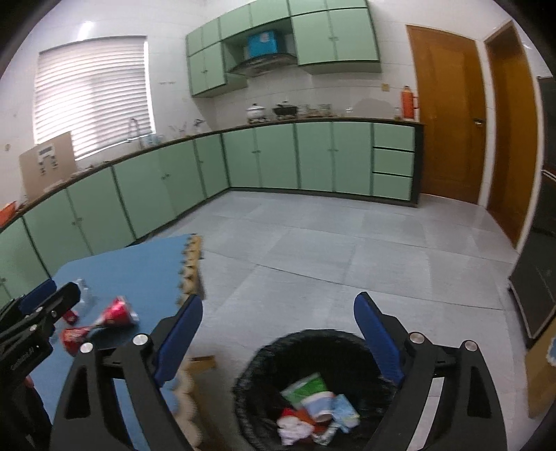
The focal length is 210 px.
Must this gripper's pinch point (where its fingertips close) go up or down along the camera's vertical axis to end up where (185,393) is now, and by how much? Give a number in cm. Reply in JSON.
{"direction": "down", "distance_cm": 14.8}

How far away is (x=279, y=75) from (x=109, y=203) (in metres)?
2.309

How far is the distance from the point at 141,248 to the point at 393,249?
129.4cm

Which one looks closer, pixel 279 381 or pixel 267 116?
pixel 279 381

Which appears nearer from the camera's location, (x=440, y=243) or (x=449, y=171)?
(x=440, y=243)

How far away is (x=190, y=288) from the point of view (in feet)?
1.128

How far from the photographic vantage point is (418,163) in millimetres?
1473

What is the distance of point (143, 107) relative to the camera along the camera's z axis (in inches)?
67.73

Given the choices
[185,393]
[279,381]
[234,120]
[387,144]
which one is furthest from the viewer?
[234,120]

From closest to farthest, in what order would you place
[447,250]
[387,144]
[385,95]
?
1. [447,250]
2. [387,144]
3. [385,95]

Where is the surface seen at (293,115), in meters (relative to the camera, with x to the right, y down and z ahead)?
(0.160, -1.285, 2.013)

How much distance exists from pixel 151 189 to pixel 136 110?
107.9 cm

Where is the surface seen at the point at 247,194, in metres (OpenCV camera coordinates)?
(-0.363, -0.473, 2.409)

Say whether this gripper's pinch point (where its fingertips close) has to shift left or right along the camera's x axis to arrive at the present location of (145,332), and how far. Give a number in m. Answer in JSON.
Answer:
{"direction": "left", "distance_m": 0.197}

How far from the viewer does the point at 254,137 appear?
207.6 centimetres

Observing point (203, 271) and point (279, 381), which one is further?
point (203, 271)

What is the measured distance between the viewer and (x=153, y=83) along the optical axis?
1695 mm

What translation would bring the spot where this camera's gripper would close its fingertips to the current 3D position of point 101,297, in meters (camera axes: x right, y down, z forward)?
(-0.366, 0.092, 0.184)

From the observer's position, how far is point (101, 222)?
4.031 feet

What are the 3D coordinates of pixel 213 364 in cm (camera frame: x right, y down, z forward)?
(-24.5, 48.0, 66.5)

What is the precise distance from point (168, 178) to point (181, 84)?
1496 mm

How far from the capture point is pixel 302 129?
71.47 inches

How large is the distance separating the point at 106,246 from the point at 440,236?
8.434 feet

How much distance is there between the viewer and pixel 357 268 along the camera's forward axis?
1.096 meters

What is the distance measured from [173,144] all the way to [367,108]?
6.654 ft

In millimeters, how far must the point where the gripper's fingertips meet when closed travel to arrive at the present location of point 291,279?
971

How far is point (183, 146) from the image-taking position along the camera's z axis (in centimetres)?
181.3
